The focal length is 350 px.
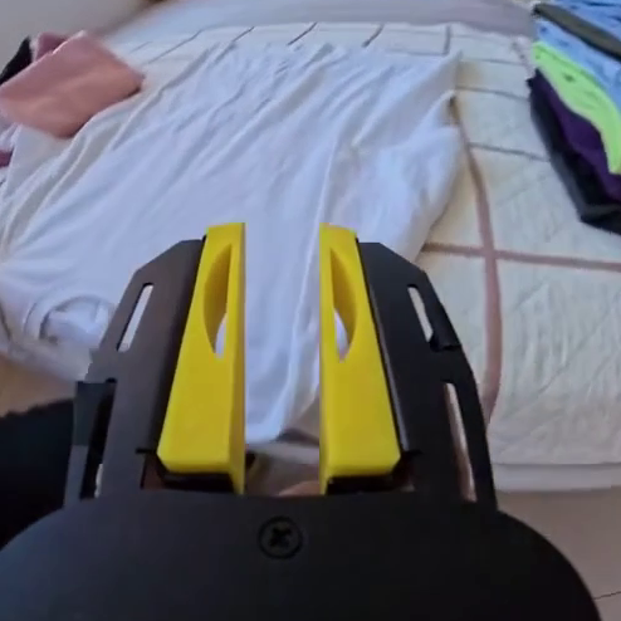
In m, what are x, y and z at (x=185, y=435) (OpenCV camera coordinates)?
(-0.024, 0.025, 0.064)

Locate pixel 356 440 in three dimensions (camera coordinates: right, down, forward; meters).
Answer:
(0.009, 0.025, 0.066)

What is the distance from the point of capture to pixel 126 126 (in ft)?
1.517

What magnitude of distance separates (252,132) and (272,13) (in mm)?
858

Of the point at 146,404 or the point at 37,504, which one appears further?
the point at 37,504

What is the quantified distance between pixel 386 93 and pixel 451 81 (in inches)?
5.28

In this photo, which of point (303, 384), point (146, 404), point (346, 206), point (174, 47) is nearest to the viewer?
point (146, 404)

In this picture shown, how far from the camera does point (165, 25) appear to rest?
0.955 metres

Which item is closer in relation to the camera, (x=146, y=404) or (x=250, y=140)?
(x=146, y=404)

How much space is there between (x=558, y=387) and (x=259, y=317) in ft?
0.786

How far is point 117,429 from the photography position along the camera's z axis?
63 mm

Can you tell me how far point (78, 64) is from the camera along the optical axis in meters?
0.466

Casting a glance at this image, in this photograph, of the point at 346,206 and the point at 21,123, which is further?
the point at 21,123

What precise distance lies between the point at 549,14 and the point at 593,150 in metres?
0.206

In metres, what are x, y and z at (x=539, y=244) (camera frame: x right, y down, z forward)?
(0.215, -0.057, 0.287)

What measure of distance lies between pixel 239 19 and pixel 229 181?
94.6 cm

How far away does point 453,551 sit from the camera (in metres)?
0.047

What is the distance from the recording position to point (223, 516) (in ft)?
0.162

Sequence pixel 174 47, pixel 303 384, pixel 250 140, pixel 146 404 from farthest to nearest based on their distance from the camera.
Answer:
pixel 174 47 > pixel 250 140 > pixel 303 384 > pixel 146 404

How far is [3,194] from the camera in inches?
15.71

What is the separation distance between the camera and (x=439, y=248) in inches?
11.60

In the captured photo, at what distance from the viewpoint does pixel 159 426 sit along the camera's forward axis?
0.065 meters

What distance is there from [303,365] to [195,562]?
0.682ft
